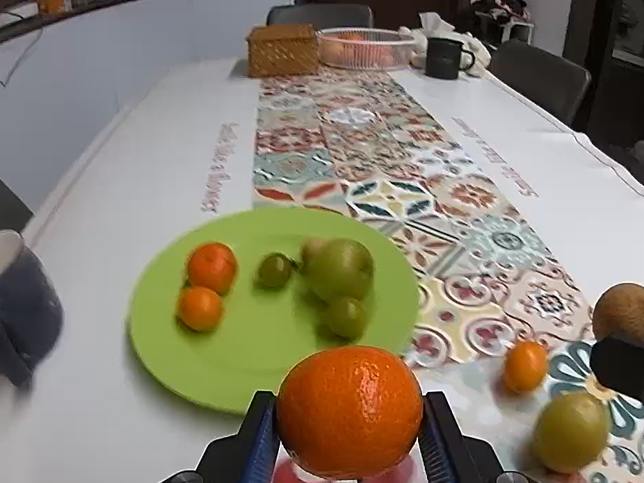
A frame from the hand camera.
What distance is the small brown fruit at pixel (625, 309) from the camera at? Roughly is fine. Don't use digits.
Twelve centimetres
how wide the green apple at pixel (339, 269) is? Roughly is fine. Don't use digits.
Five centimetres
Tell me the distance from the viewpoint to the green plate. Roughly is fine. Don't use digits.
Thirty-one centimetres
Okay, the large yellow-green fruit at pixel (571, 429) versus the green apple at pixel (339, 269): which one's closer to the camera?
The large yellow-green fruit
